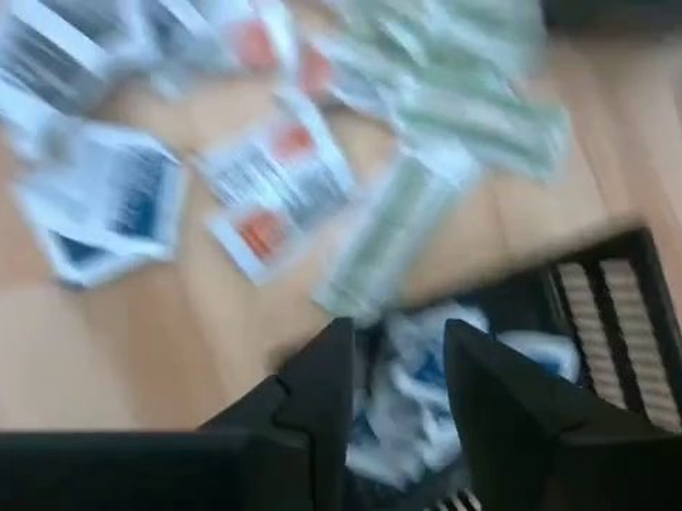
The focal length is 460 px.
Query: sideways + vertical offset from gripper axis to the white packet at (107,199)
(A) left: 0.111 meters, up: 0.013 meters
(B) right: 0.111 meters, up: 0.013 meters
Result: (A)
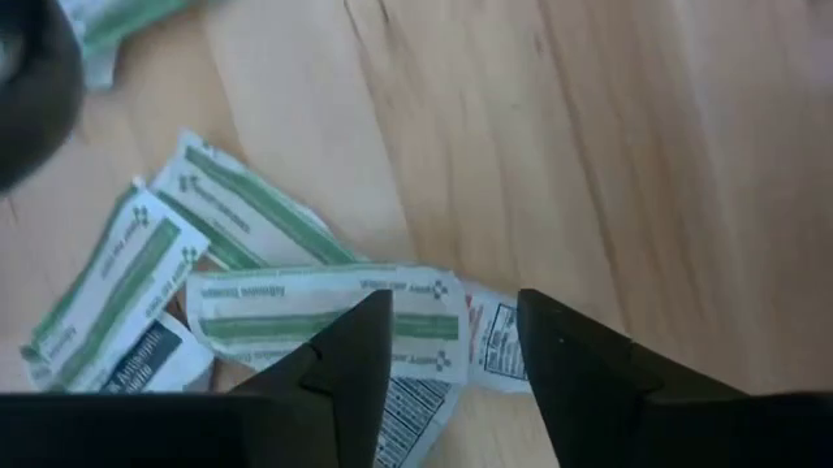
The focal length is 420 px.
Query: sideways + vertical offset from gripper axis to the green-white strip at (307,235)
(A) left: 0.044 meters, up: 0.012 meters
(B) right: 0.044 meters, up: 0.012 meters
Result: (A)
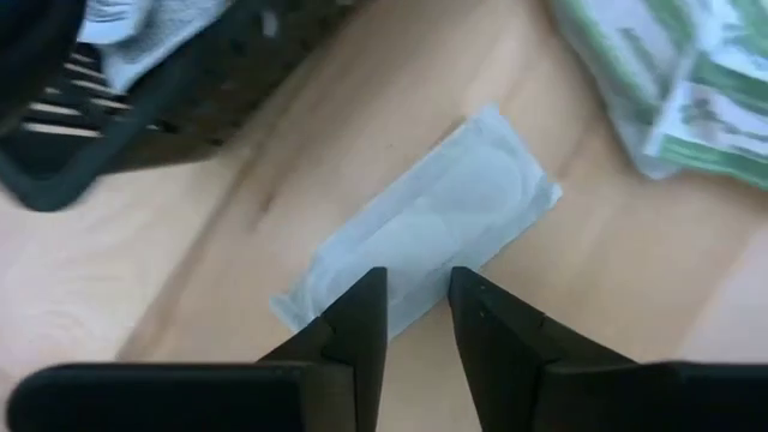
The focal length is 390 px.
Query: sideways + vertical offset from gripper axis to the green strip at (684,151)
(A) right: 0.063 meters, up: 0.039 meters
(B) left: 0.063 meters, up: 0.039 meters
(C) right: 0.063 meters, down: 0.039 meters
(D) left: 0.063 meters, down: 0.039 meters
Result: (A)
